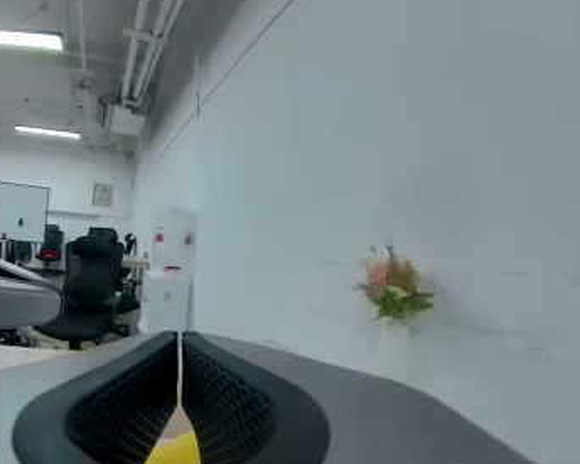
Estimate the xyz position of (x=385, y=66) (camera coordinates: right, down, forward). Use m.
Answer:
(0.295, -0.438, 0.659)

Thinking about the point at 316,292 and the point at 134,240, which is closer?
the point at 316,292

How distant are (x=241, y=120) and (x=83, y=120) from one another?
13.013ft

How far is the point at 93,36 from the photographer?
1.792 metres

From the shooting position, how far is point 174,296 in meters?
1.567

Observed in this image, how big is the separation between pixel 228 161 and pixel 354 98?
31.82 inches

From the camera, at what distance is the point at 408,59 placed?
1.988 feet

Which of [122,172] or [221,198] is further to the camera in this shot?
[122,172]

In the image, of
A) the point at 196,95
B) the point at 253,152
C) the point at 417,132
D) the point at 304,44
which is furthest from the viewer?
the point at 196,95

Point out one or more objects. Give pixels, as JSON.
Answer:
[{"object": "corn cob", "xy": [166, 463]}]

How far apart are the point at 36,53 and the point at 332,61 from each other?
3530mm

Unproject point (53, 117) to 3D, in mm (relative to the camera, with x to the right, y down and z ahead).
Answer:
(-3854, -1969, 2739)

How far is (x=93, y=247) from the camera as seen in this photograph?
1.619 meters

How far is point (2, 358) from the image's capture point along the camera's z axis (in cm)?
33.6

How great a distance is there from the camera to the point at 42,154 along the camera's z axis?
2.907 meters

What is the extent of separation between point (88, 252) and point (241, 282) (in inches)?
56.36

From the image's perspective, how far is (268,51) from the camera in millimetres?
1072

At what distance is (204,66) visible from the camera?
5.672 ft
